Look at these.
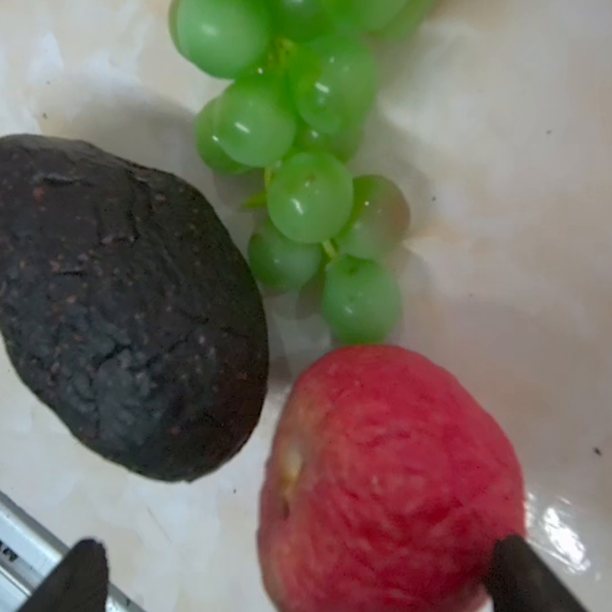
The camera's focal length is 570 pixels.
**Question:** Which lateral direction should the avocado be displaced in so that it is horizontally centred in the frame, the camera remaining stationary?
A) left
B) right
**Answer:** B

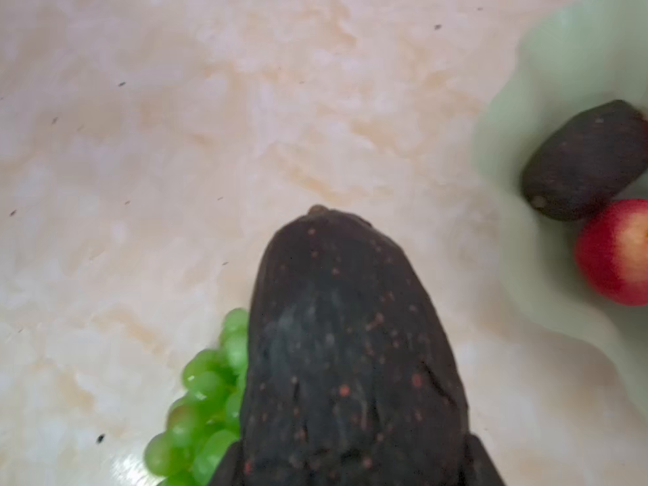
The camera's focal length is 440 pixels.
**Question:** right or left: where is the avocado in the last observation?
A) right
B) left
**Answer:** A

